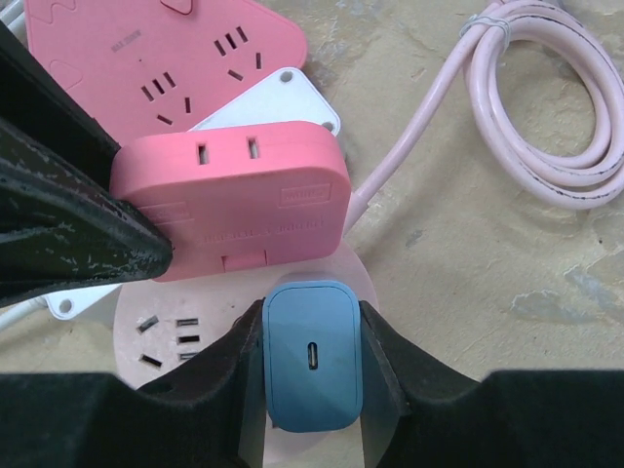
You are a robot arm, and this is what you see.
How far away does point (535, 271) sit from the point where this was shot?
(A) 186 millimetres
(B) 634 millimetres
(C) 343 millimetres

A

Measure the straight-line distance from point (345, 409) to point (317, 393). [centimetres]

0.9 centimetres.

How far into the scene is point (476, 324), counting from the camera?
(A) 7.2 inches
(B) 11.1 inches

A

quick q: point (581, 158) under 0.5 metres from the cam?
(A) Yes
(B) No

A

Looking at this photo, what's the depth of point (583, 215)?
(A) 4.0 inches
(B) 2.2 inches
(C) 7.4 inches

C

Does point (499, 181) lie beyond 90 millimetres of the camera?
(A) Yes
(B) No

A

